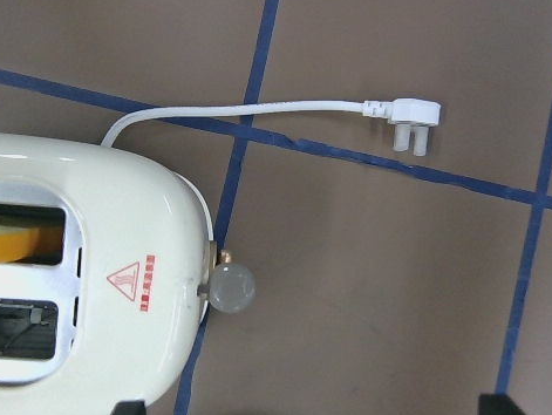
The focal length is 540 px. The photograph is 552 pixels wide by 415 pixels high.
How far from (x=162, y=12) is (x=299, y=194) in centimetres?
16.9

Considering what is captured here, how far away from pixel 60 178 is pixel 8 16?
225 mm

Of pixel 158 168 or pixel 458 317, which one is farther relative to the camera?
pixel 458 317

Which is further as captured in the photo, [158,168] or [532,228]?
[532,228]

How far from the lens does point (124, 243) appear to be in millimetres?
236

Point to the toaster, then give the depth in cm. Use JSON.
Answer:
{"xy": [32, 294], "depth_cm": 23.8}

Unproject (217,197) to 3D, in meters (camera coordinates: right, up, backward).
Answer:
(-0.044, 0.007, -0.402)

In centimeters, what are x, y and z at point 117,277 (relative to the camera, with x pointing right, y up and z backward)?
(-6.9, -3.0, -23.6)

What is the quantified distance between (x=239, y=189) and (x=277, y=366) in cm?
13.5

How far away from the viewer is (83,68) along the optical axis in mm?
395

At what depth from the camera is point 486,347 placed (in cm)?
41.9

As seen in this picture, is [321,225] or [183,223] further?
[321,225]

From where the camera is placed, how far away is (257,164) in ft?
1.330

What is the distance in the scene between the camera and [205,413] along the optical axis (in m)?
0.397

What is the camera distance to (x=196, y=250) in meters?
0.247

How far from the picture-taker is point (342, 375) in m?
0.408

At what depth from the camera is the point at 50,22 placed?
393 millimetres

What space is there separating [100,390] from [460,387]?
0.288 m
